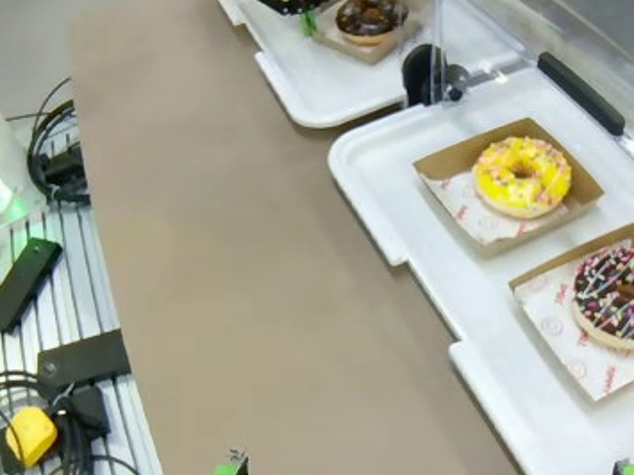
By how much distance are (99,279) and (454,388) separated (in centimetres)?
53.6

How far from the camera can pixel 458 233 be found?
599 mm

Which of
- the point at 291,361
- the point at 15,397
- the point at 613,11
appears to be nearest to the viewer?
the point at 291,361

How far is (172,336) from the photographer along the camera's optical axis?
1.949ft

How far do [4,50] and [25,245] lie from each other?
246.1cm

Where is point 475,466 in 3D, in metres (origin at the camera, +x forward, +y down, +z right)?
(0.465, 0.176, 0.120)

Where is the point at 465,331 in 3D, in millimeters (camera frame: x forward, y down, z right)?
(520, 77, 121)

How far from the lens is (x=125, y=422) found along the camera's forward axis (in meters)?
0.706

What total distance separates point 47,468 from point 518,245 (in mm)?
569

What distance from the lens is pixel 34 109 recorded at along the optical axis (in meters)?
2.467

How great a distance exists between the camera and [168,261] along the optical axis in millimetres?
652

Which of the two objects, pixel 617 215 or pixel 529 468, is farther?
pixel 617 215

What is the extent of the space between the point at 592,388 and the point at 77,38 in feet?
3.032

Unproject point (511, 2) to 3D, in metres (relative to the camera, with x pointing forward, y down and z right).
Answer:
(0.510, -0.202, 0.160)

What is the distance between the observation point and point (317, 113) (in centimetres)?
74.6

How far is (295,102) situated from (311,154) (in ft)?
0.237

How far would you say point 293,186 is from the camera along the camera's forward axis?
0.685 m

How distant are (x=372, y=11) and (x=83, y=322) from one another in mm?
551

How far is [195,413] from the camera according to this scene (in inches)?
21.25

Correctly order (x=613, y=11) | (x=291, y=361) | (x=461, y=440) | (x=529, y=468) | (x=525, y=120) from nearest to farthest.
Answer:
(x=529, y=468)
(x=461, y=440)
(x=291, y=361)
(x=525, y=120)
(x=613, y=11)

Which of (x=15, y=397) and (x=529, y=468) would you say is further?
(x=15, y=397)

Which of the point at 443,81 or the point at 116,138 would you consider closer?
the point at 443,81

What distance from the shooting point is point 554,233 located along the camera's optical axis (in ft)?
1.884
